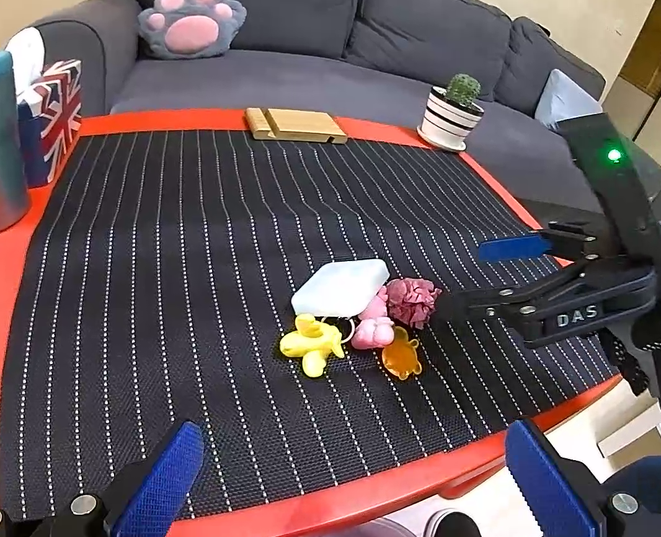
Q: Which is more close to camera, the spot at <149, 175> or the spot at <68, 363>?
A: The spot at <68, 363>
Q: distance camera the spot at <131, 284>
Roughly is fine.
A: 10 inches
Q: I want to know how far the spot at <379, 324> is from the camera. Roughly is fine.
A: 10 inches
